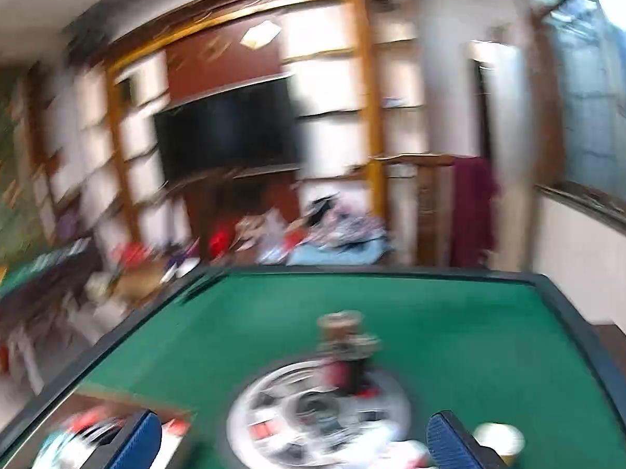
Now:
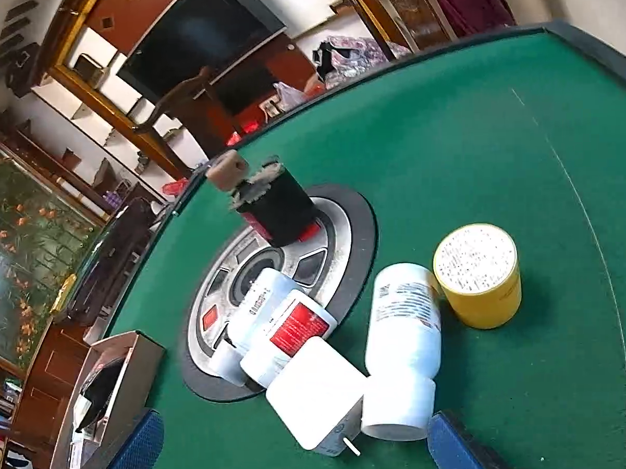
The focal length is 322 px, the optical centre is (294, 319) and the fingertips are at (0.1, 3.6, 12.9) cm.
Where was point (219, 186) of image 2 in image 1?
[325, 333]
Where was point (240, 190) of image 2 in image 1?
[345, 346]
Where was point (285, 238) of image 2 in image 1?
[350, 391]
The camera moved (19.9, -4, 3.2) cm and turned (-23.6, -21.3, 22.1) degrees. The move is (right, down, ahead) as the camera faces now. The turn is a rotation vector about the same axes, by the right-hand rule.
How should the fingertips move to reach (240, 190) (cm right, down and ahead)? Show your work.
Match in image 1: (345, 346)
Lens distortion: small
Without the rotation = (345, 346) rotated by (23.6, 21.3, -22.1) degrees = (469, 151)
Parallax in x = 469 - 240 = 229 px
Pixels from centre = 469 - 294 = 175 px
Depth = (focal length * move right - pixels from centre * move ahead) / parallax = (322 * 19.9 - 175 * 3.2) / 229 = (6407.8 - 560) / 229 = 5847.8 / 229 = 25.5 cm
Right of the camera: about -4.6 cm
Down from the camera: about -11.0 cm
Offset = (right, down, depth) - fingertips = (-4.6, -11.0, 25.5) - (0.1, 3.6, 12.9) = (-4.7, -14.6, 12.6) cm
If I closed now, would that point be between the fingertips? no
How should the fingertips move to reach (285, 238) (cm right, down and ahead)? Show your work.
Match in image 1: (350, 391)
Lens distortion: small
Without the rotation = (350, 391) rotated by (23.6, 21.3, -22.1) degrees = (489, 201)
Parallax in x = 489 - 285 = 204 px
Pixels from centre = 489 - 294 = 195 px
Depth = (focal length * move right - pixels from centre * move ahead) / parallax = (322 * 19.9 - 195 * 3.2) / 204 = (6407.8 - 624) / 204 = 5783.8 / 204 = 28.4 cm
Right of the camera: about -0.8 cm
Down from the camera: about -7.4 cm
Offset = (right, down, depth) - fingertips = (-0.8, -7.4, 28.4) - (0.1, 3.6, 12.9) = (-0.9, -11.0, 15.5) cm
If I closed now, would that point be between the fingertips? no
